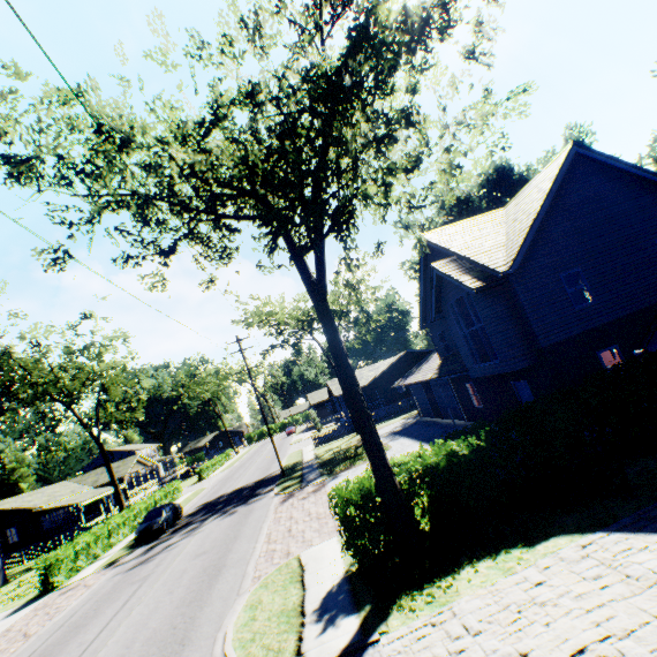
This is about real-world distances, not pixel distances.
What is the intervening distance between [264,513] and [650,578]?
57.6ft

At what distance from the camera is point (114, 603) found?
14647mm

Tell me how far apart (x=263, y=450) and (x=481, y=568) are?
6060 centimetres

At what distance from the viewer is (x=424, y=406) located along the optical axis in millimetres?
31411

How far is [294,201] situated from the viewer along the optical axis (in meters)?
14.9

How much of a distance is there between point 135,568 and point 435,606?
17.7 m

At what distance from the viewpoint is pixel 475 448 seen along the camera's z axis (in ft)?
36.7

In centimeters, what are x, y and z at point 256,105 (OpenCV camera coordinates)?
(-203, -634, 1080)

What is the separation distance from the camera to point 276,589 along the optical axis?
1037 centimetres

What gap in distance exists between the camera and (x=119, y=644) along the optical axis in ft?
35.6

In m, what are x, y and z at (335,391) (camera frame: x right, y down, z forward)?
(1.05, 7.99, 46.09)

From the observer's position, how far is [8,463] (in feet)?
212

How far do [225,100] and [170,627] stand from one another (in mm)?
15669

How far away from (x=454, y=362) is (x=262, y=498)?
15.2 m

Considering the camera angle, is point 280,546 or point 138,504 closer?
point 280,546

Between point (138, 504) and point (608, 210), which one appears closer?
point (608, 210)

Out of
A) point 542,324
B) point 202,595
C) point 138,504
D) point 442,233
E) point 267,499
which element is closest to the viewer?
point 202,595

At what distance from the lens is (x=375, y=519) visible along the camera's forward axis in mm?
9697

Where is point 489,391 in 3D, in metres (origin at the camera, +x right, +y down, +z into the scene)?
(8.84, 3.48, 19.87)

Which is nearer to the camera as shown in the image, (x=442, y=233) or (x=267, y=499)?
(x=442, y=233)

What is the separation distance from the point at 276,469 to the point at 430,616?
98.0 ft

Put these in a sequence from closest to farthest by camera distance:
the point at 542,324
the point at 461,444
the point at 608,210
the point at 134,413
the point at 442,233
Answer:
the point at 461,444 < the point at 542,324 < the point at 608,210 < the point at 442,233 < the point at 134,413

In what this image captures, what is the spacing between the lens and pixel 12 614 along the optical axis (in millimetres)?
18775
